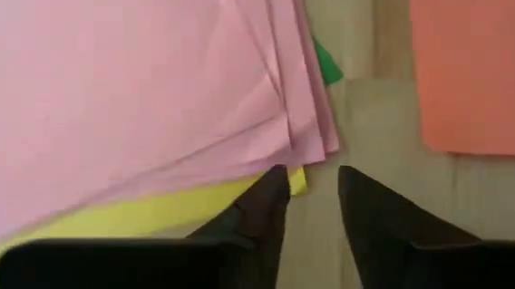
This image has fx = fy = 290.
Operator: How should the TCP move vertically in its camera image, up or down, to point straight at the yellow sheet seen at (164, 212)?
Robot: Down from the camera's view.
Operator: how much further does the gripper need to advance to be level with the yellow sheet seen at (164, 212)
Roughly is fine.
Robot: 3 centimetres in the pointing direction.
Operator: left or right for the yellow sheet seen at (164, 212)
Robot: Left for the yellow sheet seen at (164, 212).
